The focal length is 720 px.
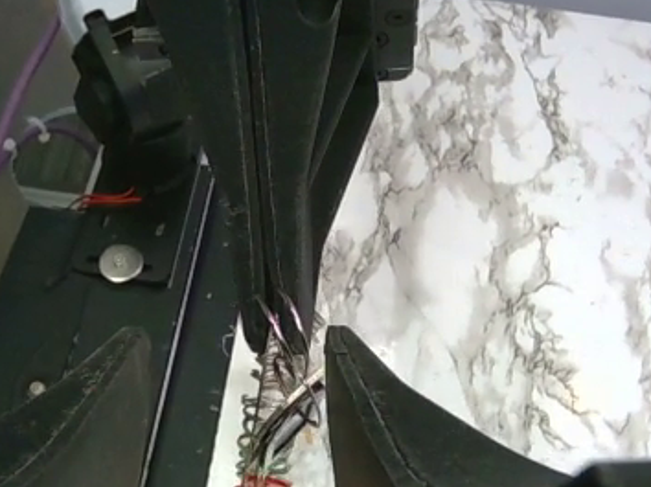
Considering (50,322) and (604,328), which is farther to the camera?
(604,328)

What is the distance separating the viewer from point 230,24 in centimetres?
14.3

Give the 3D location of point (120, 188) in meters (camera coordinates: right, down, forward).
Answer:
(-0.148, -0.040, 0.512)

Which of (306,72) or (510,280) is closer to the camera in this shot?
(306,72)

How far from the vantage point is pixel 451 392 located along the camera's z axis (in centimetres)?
47.1

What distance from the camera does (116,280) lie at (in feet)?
1.566

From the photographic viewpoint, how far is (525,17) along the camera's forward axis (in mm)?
678

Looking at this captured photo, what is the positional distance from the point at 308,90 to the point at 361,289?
36.2 cm

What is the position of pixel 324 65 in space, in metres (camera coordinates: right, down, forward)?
(0.000, -0.036, 0.147)

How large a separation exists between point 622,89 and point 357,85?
51.6 cm

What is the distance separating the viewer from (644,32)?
0.683 m

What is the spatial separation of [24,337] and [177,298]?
4.01 inches

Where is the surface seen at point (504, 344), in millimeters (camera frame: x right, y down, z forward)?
(119, 68, 494)

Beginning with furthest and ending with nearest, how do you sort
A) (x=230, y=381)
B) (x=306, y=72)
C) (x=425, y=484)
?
1. (x=230, y=381)
2. (x=306, y=72)
3. (x=425, y=484)

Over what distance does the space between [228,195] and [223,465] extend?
30.9 cm

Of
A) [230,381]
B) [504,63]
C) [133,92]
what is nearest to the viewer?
[133,92]

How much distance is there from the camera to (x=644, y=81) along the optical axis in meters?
0.647

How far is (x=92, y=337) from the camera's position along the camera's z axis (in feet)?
1.504

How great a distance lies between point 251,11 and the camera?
0.143 meters

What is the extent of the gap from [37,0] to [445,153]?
38.1 centimetres

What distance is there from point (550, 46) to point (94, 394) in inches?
25.00

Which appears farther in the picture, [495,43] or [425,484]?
[495,43]

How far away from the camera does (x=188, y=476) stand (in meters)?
0.423
